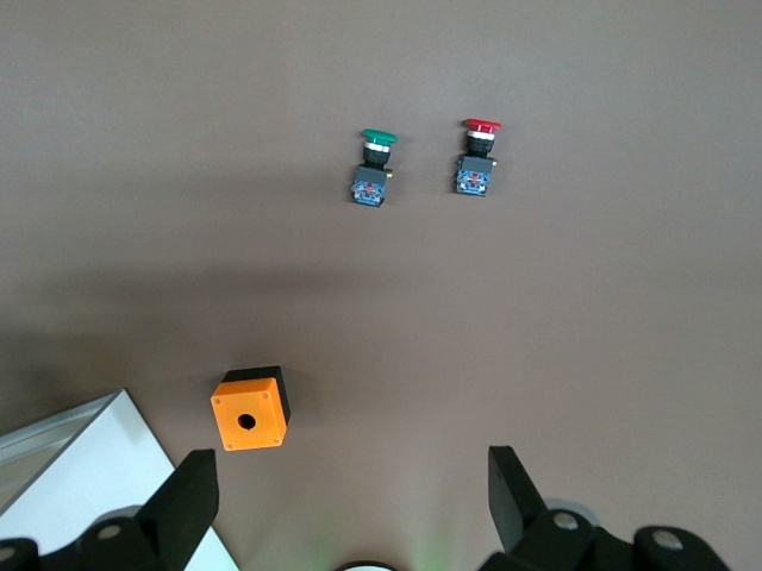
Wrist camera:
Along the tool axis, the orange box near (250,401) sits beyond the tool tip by 14.5in.
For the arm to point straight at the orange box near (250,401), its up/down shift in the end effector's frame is 4.7in down.
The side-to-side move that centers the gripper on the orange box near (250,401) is 5.6in to the left.
